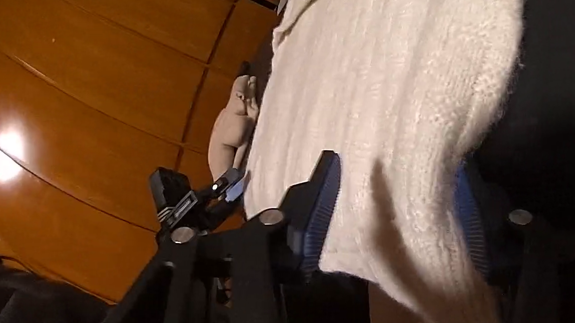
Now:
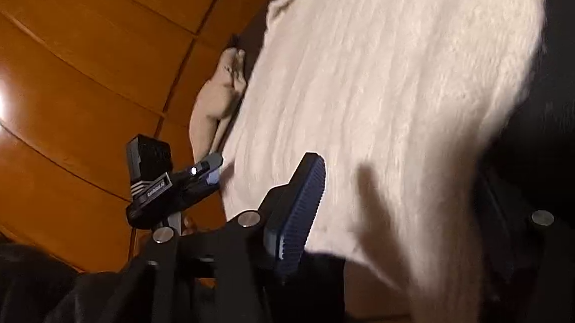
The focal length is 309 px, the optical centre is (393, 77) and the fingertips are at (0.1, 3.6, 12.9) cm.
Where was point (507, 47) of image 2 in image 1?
[482, 64]
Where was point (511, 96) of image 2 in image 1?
[487, 116]
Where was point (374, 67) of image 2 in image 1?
[367, 90]
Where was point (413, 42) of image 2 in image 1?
[401, 63]
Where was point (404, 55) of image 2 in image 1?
[393, 77]
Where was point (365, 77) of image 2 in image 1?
[360, 101]
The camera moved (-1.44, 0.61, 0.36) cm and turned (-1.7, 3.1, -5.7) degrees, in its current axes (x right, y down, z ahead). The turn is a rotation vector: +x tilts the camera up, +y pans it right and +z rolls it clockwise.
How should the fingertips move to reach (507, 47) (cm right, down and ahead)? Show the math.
Same point in image 1: (482, 64)
Lens distortion: too large to triangulate
Depth by eye ≈ 12.1 cm
Right of the camera ≈ 4.7 cm
Down from the camera ≈ -1.2 cm
From the fingertips = (right, down, depth) - fingertips = (4.7, -1.2, 12.1) - (0.1, 3.6, 12.9) = (4.6, -4.8, -0.8) cm
Is that point where the fingertips would close? no
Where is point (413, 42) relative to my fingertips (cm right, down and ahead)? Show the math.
Same point in image 1: (401, 63)
Lens distortion: small
With the camera's turn undone = (401, 63) rotated by (1.7, -3.1, 5.7) degrees = (386, 54)
Disparity in x = 386 - 413 = -27 px
Pixels from centre = 386 - 393 = -7 px
Depth = (focal length × move right - pixels from centre × move ahead) / disparity = (309 × (-1.44) - (-7) × 0.36) / (-27) = (-444.96 - (-2.52)) / (-27) = -442.44 / (-27) = 16.4 cm
Right of the camera = (x - centre x) × depth / focal length = (413 - 393) × 16.4 / 309 = 1.1 cm
Down from the camera = (y - centre y) × depth / focal length = (42 - 77) × 16.4 / 309 = -1.9 cm
From the fingertips = (right, down, depth) - fingertips = (1.1, -1.9, 16.4) - (0.1, 3.6, 12.9) = (1.0, -5.5, 3.5) cm
Is that point where the fingertips would close? no
